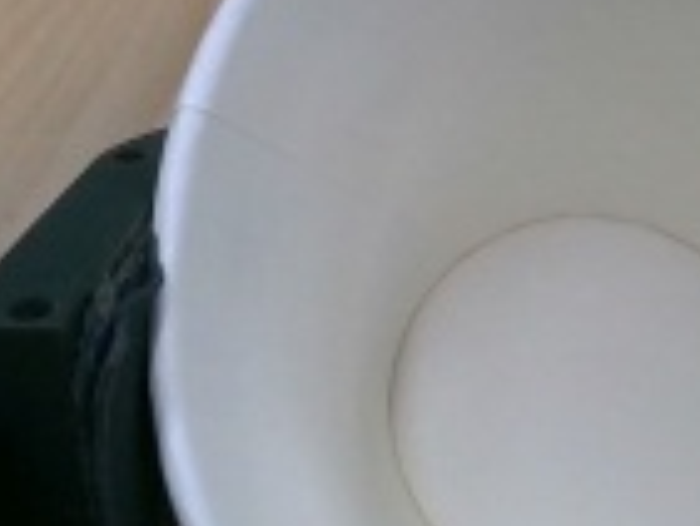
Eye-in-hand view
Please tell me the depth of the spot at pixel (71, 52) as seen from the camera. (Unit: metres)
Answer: 0.308 metres
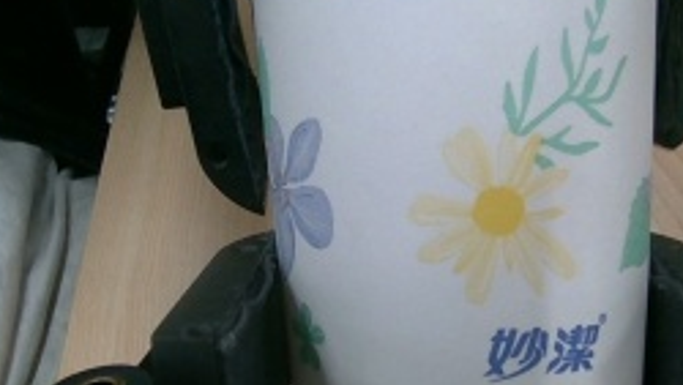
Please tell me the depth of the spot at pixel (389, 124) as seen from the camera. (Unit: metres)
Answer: 0.068 metres
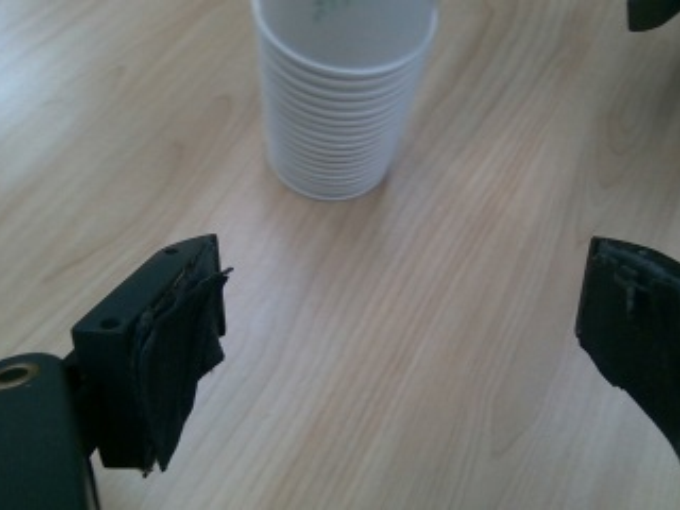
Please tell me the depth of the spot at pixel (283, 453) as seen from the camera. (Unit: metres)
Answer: 0.203 metres
